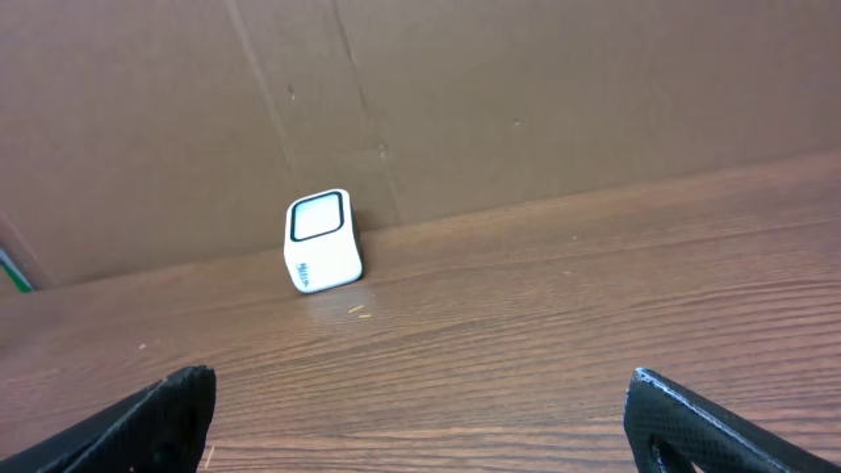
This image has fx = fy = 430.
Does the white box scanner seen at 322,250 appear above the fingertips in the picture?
yes

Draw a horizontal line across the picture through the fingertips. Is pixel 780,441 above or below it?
below

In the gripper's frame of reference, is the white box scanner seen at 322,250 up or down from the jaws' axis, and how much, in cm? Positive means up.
-16.5

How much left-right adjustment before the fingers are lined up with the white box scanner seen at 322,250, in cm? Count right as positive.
-11.9

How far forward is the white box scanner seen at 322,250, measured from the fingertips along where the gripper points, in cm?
39.8

